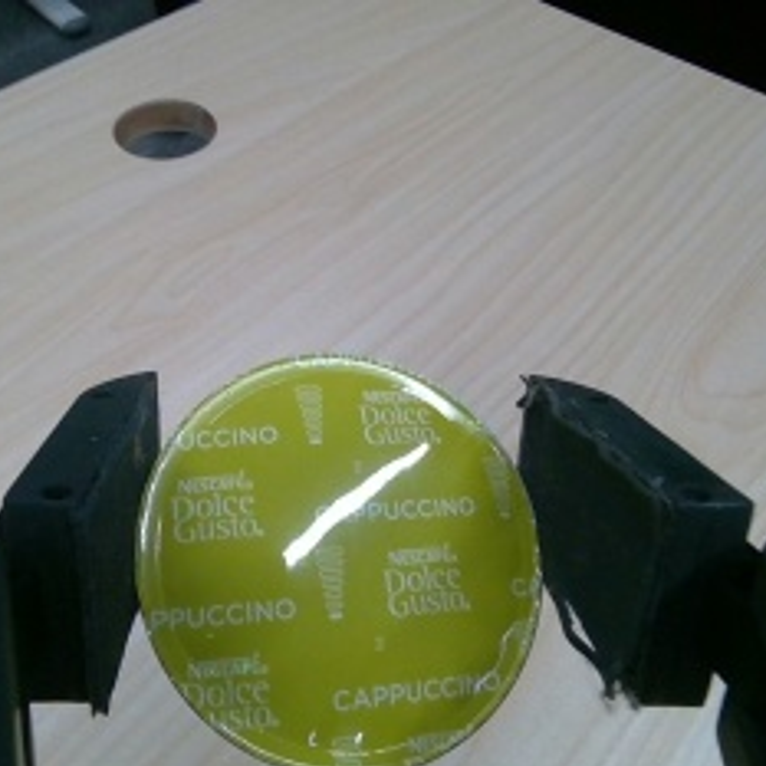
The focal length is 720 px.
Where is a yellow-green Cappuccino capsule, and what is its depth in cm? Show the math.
Position in the image: (336, 550)
Opposite edges: (139, 567), (537, 567)
Apparent size = 537 - 139 = 398 px
Real size: about 4.4 cm
Distance = focal length * real size / apparent size = 720 * 4.4 / 398 = 8.0 cm
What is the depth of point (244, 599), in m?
0.075
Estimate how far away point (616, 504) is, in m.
0.078
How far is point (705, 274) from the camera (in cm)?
29.8
